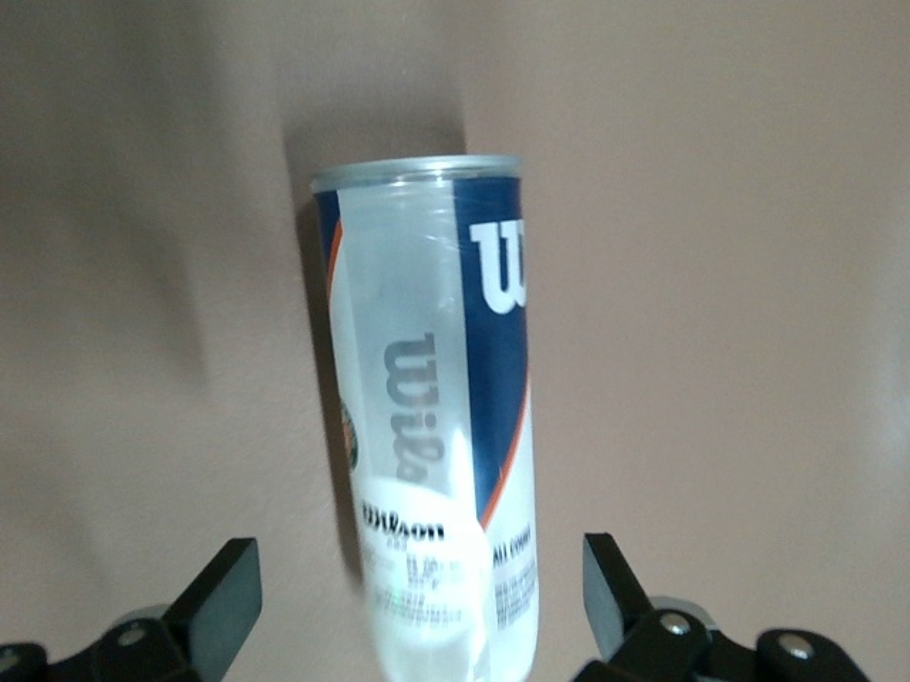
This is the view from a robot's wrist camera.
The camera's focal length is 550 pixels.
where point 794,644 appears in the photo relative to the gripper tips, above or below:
Below.
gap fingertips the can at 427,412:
0.039 metres.
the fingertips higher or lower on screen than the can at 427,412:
Lower.
